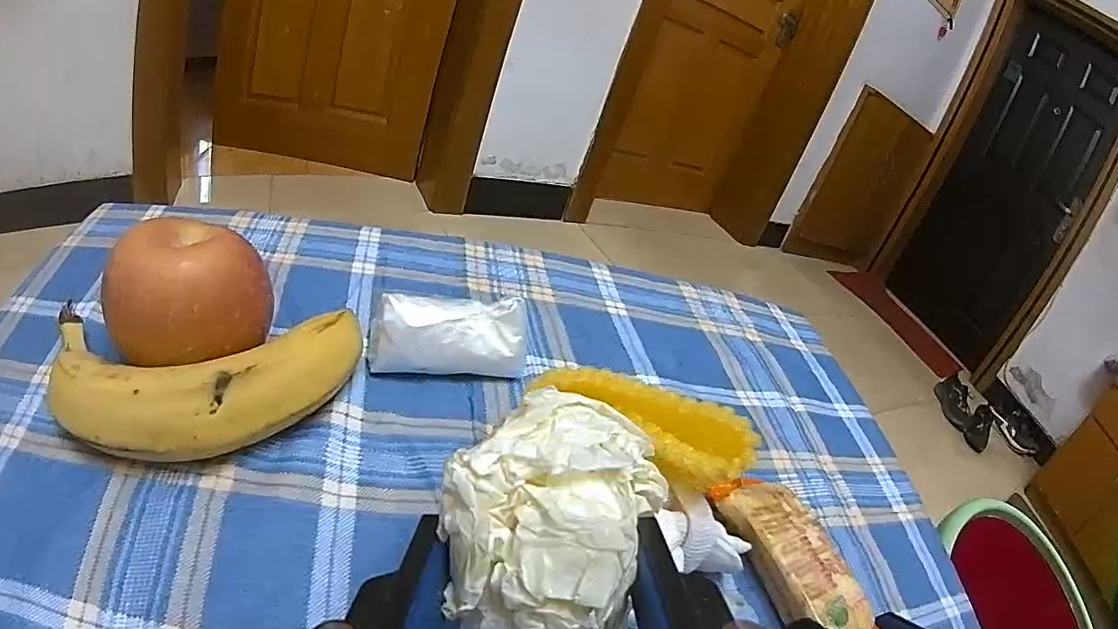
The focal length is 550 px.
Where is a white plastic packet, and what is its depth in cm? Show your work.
Pixel: (448, 333)
Edge pixels: (369, 333), (526, 338)
Size in the image = √((526 − 369)² + (338 − 333)²) = 157 px
Actual size ≈ 7.0 cm
Depth = focal length × actual size / size in the image = 550 × 7.0 / 157 = 24.5 cm
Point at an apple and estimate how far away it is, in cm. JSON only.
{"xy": [188, 293], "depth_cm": 16.8}
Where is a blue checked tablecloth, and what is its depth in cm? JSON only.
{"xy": [103, 559], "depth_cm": 13.5}
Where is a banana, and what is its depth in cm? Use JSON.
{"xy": [202, 393], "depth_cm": 16.1}
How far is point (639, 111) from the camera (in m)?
1.814
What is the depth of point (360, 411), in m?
0.219
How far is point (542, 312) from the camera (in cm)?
30.7
